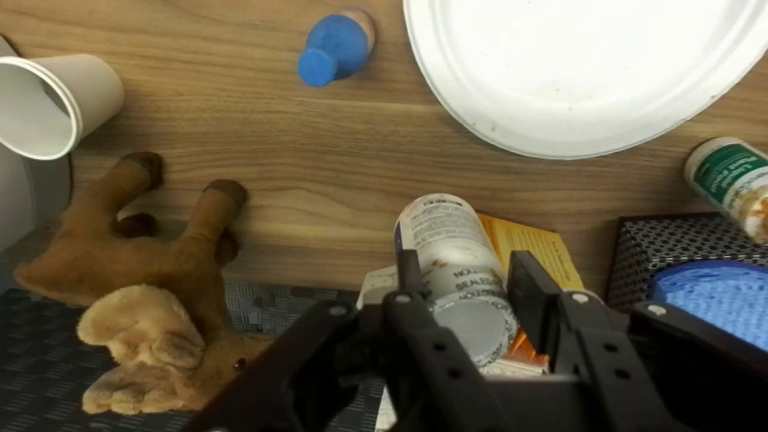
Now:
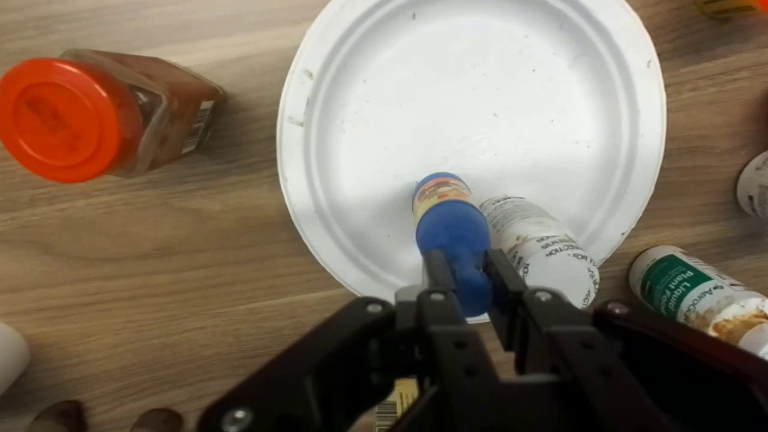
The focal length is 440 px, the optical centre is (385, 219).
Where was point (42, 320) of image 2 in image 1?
[141, 67]
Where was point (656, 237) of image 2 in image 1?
[728, 127]
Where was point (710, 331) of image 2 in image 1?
[757, 205]
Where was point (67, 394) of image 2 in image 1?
[150, 146]
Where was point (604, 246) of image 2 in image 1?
[681, 119]
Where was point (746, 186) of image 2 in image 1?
out of view
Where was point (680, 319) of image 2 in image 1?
[729, 195]
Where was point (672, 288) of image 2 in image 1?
[731, 168]
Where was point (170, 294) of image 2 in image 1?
[263, 71]
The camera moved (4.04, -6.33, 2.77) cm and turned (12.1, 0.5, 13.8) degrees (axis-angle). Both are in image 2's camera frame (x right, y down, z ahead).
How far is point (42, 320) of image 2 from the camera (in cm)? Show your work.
In image 1: (141, 67)
Lens distortion: small
With the camera's turn undone = (141, 67) rotated by (-12.1, -0.5, -13.8) degrees = (127, 224)
Parallax in y = 224 - 320 = -96 px
Pixels from centre = 224 - 219 = 5 px
Depth = (focal length · move down - pixels from centre · move ahead) / parallax = (440 · (-6.33) - 5 · 2.77) / (-96) = (-2785.2 - 13.85) / (-96) = -2799.05 / (-96) = 29.2 cm
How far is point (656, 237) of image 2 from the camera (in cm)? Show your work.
In image 1: (728, 127)
Lens distortion: small
With the camera's turn undone = (728, 127) rotated by (-12.1, -0.5, -13.8) degrees = (689, 146)
Parallax in y = 146 - 237 = -91 px
Pixels from centre = 146 - 219 = -73 px
Depth = (focal length · move down - pixels from centre · move ahead) / parallax = (440 · (-6.33) - (-73) · 2.77) / (-91) = (-2785.2 - (-202.21)) / (-91) = -2582.99 / (-91) = 28.4 cm
